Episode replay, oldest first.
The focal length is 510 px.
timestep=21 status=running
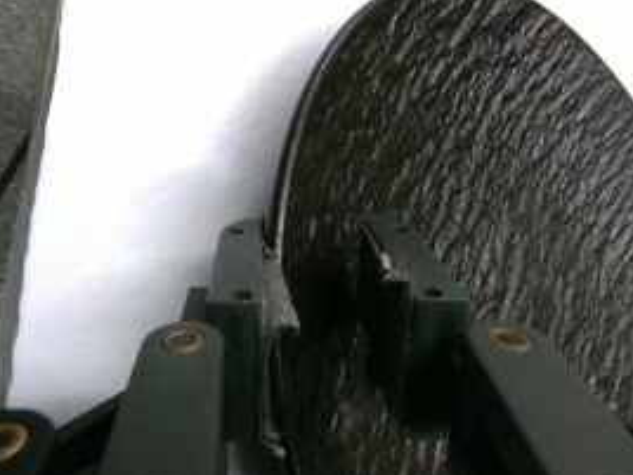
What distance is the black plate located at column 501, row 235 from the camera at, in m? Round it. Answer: 0.17
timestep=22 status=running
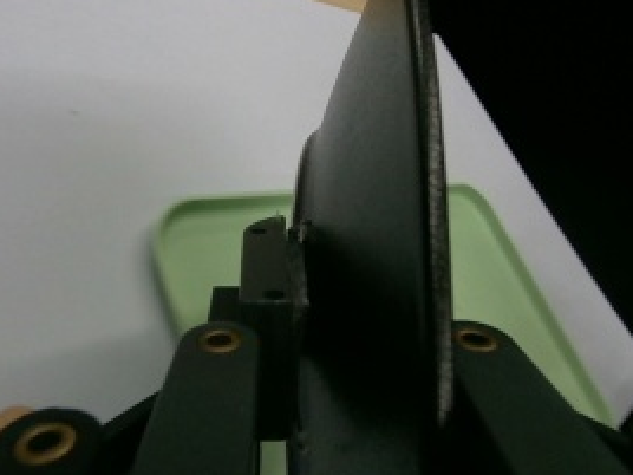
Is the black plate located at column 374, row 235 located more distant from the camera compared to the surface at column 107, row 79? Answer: no
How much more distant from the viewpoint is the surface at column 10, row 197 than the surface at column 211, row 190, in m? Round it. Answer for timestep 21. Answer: 0.56
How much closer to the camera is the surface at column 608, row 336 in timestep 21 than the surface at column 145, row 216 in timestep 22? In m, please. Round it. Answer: 0.10
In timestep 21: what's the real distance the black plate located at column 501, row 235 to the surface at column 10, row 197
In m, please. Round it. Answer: 0.72
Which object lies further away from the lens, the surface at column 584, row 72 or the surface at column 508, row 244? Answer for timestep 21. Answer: surface at column 584, row 72
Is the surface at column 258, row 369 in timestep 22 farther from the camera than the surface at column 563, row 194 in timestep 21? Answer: no
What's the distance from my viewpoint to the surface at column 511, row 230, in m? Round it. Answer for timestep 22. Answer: 0.57
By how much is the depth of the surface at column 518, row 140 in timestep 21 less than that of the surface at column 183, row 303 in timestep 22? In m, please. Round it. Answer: 0.09
